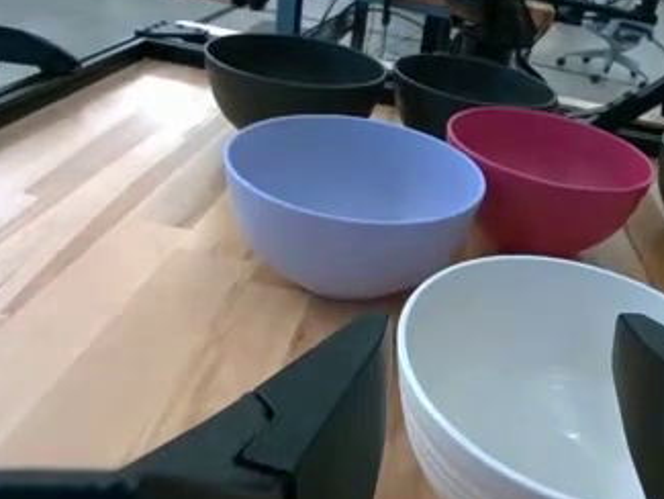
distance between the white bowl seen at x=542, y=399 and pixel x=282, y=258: 15.2 cm
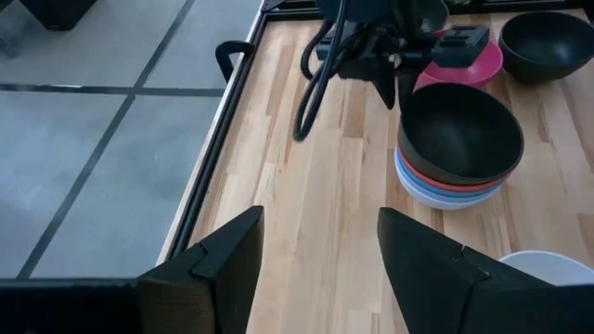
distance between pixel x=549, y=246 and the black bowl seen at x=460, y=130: 20.3 cm
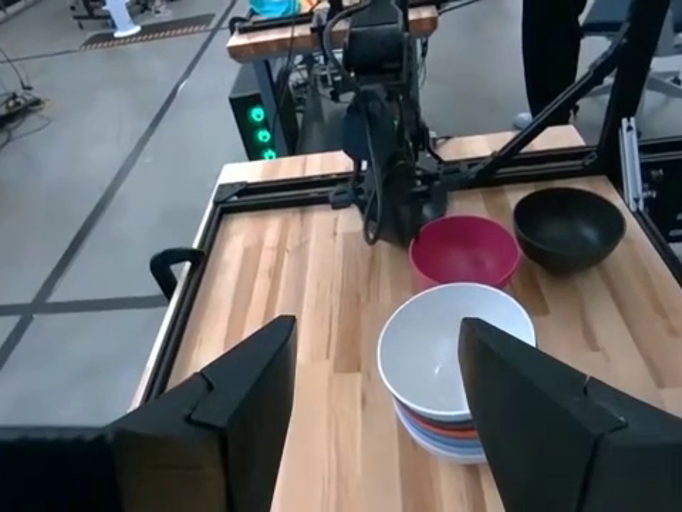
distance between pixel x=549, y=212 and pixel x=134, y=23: 599.5 cm
